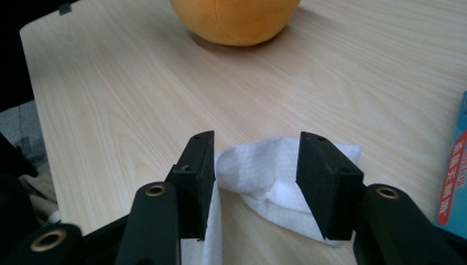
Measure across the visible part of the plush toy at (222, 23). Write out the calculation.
True size ~ 10.2 cm
Opposite edges: (183, 23), (286, 23)
Size in the image = 286 - 183 = 103 px
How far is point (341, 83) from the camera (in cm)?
21.1
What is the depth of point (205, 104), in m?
0.227
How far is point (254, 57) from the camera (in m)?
0.255
